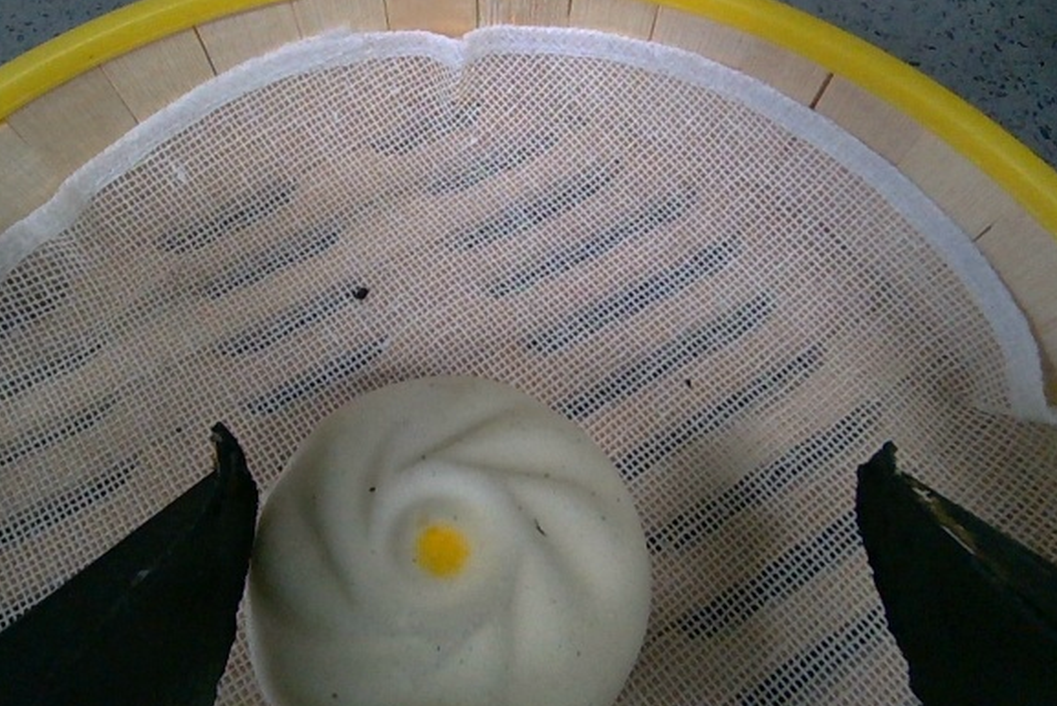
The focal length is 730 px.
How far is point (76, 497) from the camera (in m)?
0.123
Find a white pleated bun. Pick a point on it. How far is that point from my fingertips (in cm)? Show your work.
Where the fingertips would meet: at (548, 485), depth ≈ 10.2 cm
White pleated bun: at (446, 563), depth ≈ 8.6 cm
Forward = object depth − fingertip depth = 8.6 − 10.2 = -1.6 cm
Right of the fingertips ≈ -1.3 cm
Down from the fingertips ≈ 0.6 cm
Straight-line distance = √(forward² + right² + down²) = √((-1.6)² + (-1.3)² + 0.6²) = 2.1 cm
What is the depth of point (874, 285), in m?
0.135
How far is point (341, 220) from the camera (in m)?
0.145
